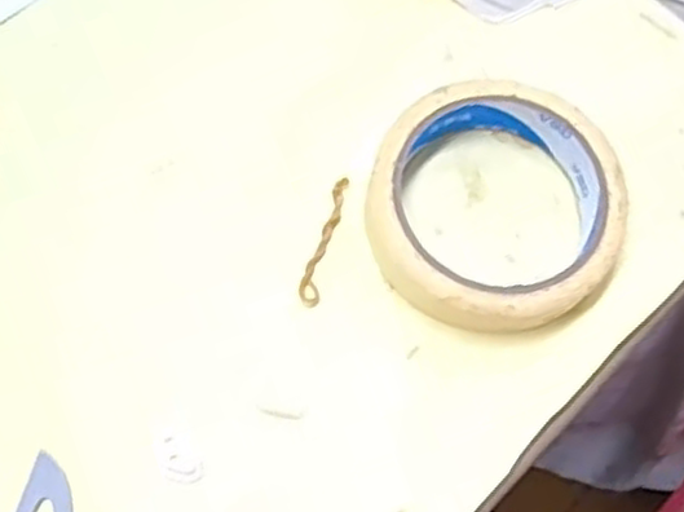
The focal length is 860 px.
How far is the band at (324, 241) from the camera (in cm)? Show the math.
Edges: (340, 178), (305, 305)
Real span ≈ 5.3 cm
Apparent span = √((340 − 305)² + (305 − 178)²) = 132 px
Depth = focal length × real span / apparent span = 860 × 5.3 / 132 = 34.5 cm
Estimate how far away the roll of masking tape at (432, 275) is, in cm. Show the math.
Edges: (365, 206), (627, 206)
Real span ≈ 10.3 cm
Apparent span = 627 − 365 = 262 px
Depth = focal length × real span / apparent span = 860 × 10.3 / 262 = 33.8 cm
